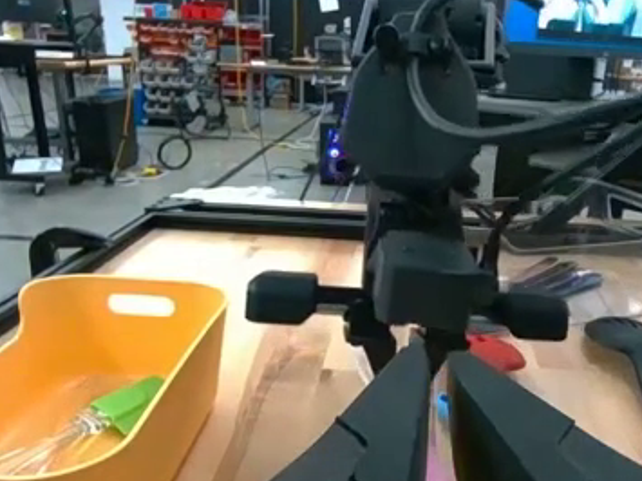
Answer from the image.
- Which is closer to where the photo was taken from, the point at column 64, row 196 or the point at column 190, row 71?
= point at column 64, row 196
- If you measured from the camera, would the point at column 621, row 297 or the point at column 615, row 207 be closer?
= point at column 621, row 297
- Estimate how far the point at column 621, row 297 lies from the point at column 254, row 85 in the physical scene. Answer in feet.
= 14.2
- The point at column 190, row 71 to the point at column 615, row 207, how far? Answer in feet.
= 13.8
